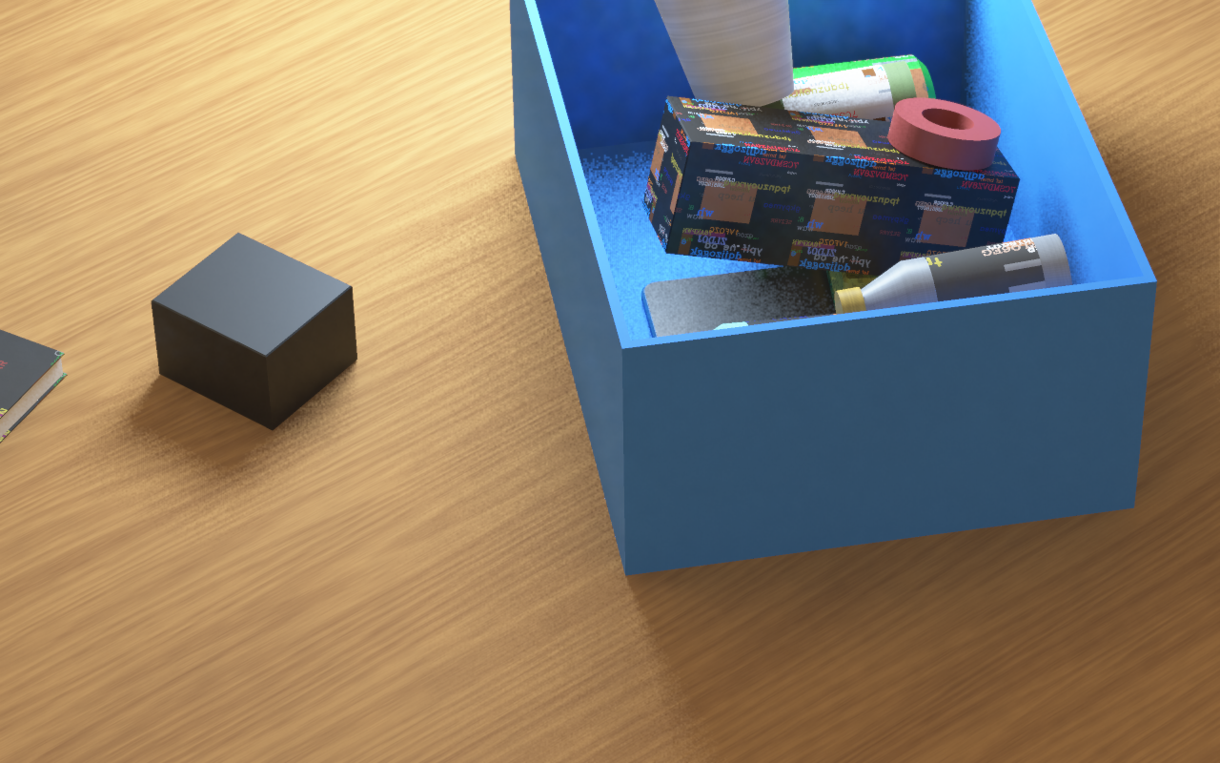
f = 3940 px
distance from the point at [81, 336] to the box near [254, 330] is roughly 0.5 feet
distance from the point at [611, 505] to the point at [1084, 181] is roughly 1.1 feet
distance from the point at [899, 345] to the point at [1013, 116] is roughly 1.0 feet
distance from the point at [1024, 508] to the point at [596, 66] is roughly 1.4 feet
